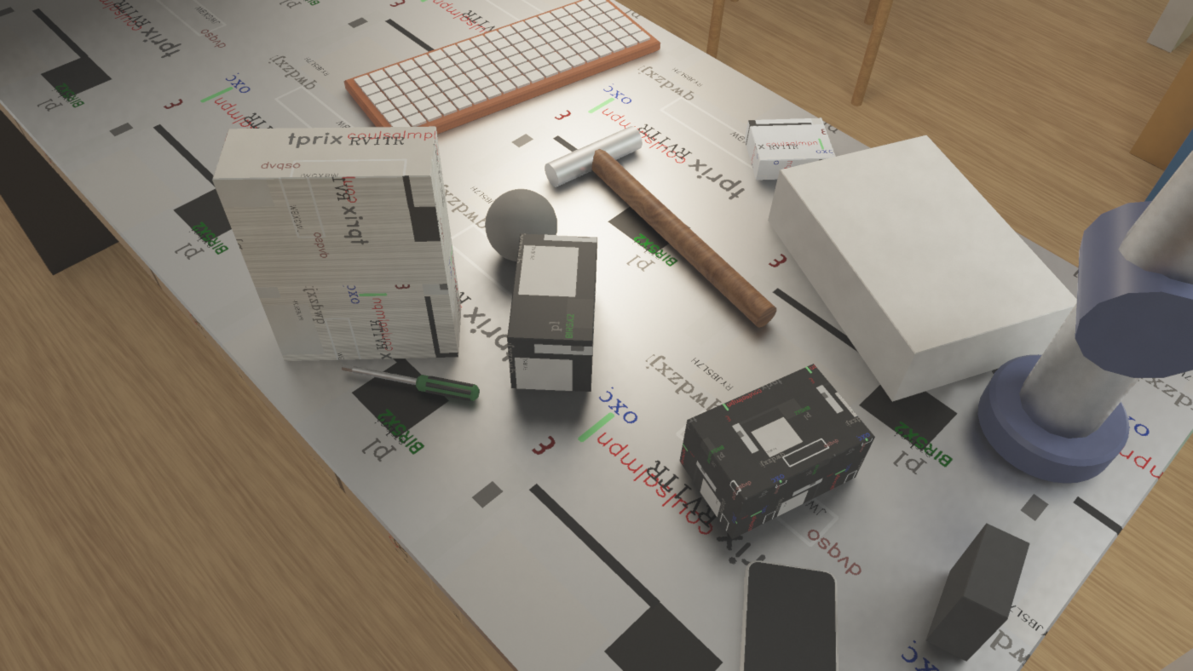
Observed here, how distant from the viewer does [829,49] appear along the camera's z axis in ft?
8.028

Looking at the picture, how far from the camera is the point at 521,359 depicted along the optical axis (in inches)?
30.13

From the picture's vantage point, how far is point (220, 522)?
1.534 meters

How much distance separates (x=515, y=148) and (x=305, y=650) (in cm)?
87.4

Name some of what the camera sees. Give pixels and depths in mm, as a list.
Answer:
- keyboard (501, 66): 1067 mm

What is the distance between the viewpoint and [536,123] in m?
1.030

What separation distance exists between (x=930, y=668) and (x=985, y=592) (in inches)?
3.35

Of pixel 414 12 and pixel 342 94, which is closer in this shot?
pixel 342 94

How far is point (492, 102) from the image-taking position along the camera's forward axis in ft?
3.377

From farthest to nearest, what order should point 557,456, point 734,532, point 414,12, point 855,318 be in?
1. point 414,12
2. point 855,318
3. point 557,456
4. point 734,532

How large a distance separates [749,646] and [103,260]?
1730 millimetres

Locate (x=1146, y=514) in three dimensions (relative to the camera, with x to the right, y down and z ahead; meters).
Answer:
(0.956, 0.312, 1.587)

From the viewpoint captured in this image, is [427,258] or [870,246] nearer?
[427,258]

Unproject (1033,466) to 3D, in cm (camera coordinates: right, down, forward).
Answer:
(35.6, 10.7, 74.3)

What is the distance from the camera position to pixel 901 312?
2.538 feet

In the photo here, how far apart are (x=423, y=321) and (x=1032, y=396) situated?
507 millimetres

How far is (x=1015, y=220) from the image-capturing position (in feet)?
6.716

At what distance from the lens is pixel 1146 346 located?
62.6cm
